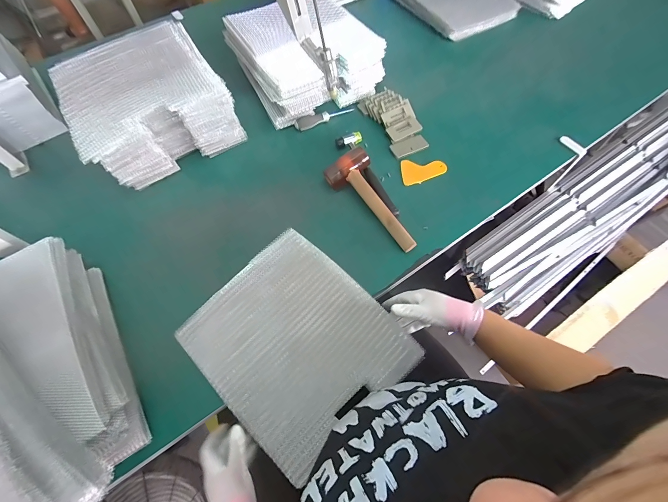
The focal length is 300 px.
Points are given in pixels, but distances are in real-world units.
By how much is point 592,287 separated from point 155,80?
4.338ft

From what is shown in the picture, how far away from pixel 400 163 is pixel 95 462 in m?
0.71

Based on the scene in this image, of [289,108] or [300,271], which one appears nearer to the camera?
[300,271]

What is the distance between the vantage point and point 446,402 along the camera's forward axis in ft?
0.98

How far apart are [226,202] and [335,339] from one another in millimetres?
428

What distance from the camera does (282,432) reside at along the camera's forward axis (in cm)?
46.0

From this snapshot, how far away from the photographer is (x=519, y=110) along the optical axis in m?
0.77

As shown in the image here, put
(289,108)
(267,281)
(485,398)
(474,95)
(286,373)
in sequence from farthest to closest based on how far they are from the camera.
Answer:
(474,95), (289,108), (267,281), (286,373), (485,398)

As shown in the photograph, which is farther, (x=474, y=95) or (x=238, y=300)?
(x=474, y=95)

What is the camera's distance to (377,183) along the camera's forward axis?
0.66 m

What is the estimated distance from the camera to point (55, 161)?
31.10 inches

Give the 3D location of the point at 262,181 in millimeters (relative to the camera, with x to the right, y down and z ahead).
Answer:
(-173, -168, 738)

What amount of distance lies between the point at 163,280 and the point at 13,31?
226.7cm

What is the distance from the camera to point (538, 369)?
44.6 centimetres

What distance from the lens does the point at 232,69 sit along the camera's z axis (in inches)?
33.52

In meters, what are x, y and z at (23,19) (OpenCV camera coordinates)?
(-1.861, -1.384, 1.824)

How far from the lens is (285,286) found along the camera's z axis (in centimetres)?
54.8

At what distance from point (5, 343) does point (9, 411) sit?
0.12 metres

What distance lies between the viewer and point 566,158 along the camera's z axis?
70.6 centimetres

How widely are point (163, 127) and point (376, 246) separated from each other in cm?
51.4

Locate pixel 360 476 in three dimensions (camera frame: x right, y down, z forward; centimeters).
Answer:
(2.4, 20.5, 27.6)

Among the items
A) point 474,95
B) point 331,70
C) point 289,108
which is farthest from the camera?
point 474,95

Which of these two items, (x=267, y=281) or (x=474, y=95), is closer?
(x=267, y=281)
